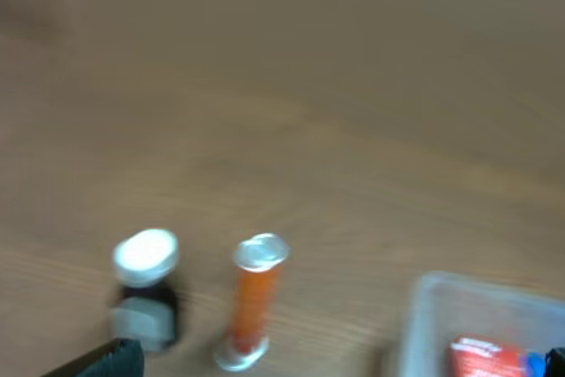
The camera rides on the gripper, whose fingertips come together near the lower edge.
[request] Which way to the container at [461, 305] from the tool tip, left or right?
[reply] right
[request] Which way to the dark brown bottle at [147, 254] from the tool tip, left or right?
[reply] left
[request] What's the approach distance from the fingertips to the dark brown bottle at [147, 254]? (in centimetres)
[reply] 17.0 cm
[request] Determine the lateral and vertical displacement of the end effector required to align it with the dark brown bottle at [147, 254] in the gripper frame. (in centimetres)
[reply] 13.1 cm left / 7.6 cm down
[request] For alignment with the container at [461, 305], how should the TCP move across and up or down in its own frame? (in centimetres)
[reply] 10.4 cm right / 15.7 cm down
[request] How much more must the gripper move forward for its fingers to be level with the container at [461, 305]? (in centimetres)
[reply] 22.0 cm
